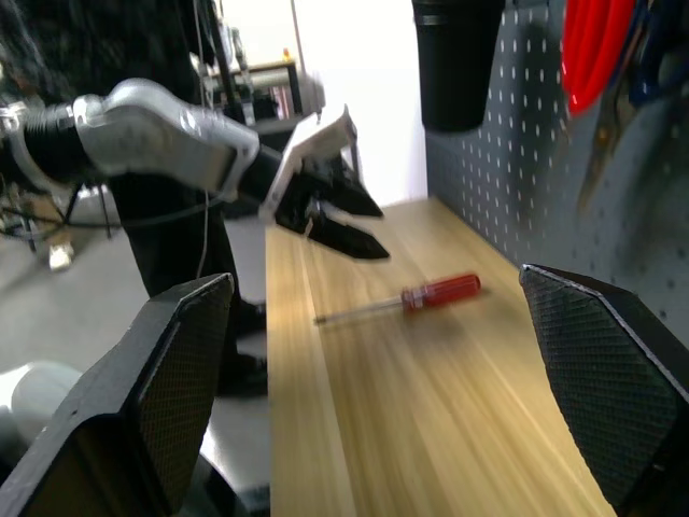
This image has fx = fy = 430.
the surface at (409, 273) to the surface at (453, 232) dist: 125mm
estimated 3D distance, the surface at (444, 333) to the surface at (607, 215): 169mm
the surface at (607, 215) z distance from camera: 320mm
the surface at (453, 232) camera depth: 592mm
